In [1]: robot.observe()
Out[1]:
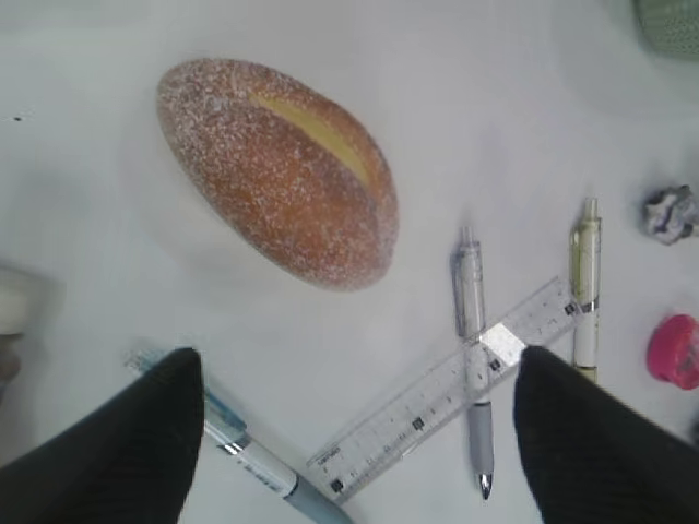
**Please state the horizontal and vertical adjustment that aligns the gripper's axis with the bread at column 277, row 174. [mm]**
left by 27, up by 30

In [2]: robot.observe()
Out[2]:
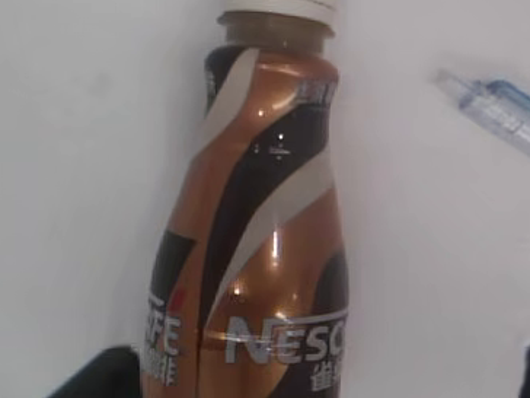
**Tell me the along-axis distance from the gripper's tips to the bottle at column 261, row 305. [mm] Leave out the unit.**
61

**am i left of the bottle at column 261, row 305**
No.

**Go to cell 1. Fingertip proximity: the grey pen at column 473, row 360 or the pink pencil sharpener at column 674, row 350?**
grey pen

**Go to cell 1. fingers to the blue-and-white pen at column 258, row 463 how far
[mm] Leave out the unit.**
144

